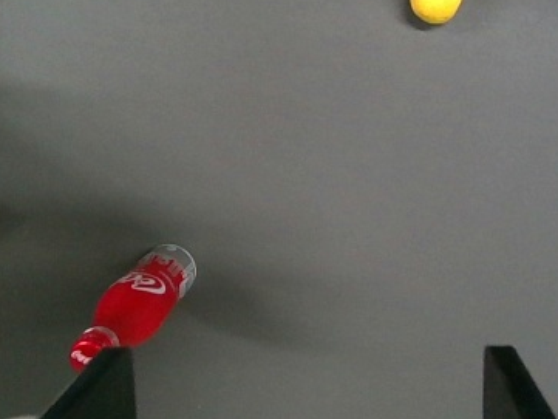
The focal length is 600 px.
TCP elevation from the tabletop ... 16.8 inches
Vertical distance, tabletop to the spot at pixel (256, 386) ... 0.0 inches
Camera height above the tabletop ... 22.5 inches
